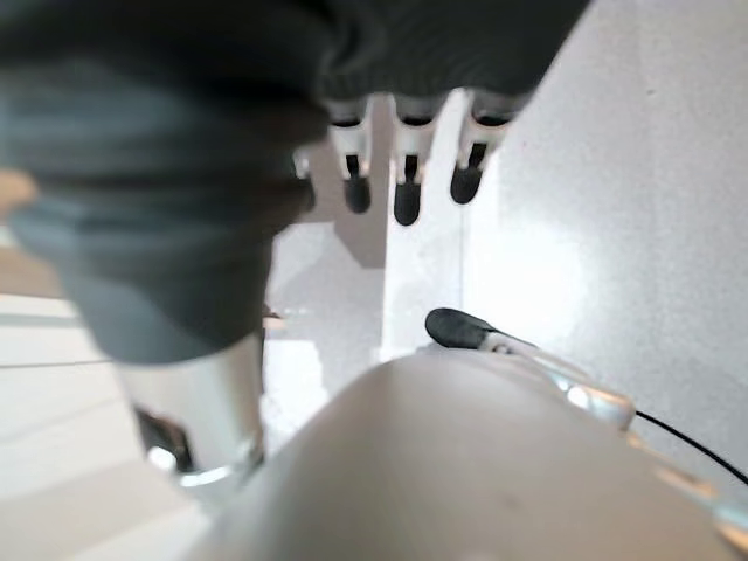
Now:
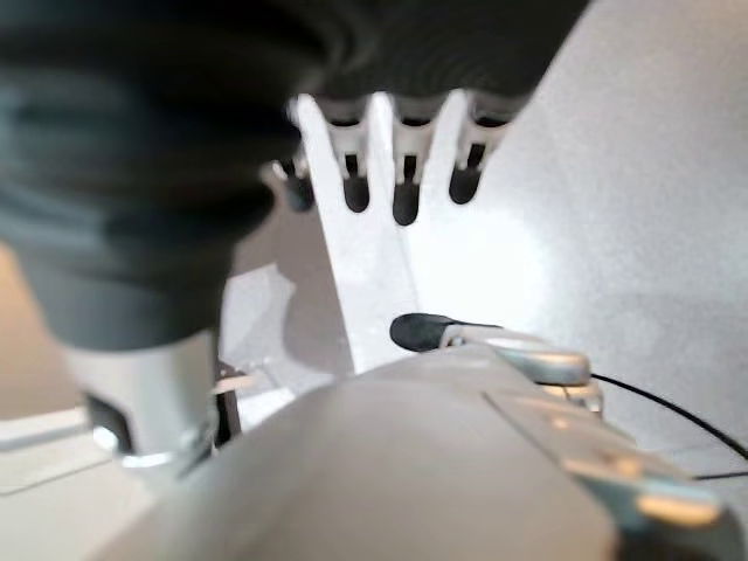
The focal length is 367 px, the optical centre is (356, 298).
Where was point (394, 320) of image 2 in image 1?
[433, 310]
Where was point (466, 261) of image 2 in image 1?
[525, 273]
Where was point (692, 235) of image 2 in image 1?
out of view
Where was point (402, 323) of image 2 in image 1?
[440, 315]
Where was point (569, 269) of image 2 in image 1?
[629, 312]
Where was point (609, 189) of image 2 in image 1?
[699, 243]
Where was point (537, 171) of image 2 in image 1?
[629, 202]
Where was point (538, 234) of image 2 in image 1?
[609, 267]
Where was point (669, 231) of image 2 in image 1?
[746, 305]
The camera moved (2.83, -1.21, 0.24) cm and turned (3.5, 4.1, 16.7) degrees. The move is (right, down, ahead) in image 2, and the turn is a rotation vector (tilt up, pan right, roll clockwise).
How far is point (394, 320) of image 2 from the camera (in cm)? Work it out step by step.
Match in image 1: (433, 310)
Lens distortion: small
With the camera's turn undone = (433, 310) rotated by (-3.5, -4.1, -16.7) degrees = (410, 313)
Parallax in x = 410 - 394 = 16 px
Pixels from centre = 410 - 356 = 54 px
Depth = (focal length * move right - pixels from centre * move ahead) / parallax = (367 * 2.83 - 54 * 0.24) / 16 = (1038.61 - 12.96) / 16 = 1025.65 / 16 = 64.1 cm
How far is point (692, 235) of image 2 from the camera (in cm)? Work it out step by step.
Match in image 1: out of view, so can't triangulate
Estimated depth ≈ 55.6 cm
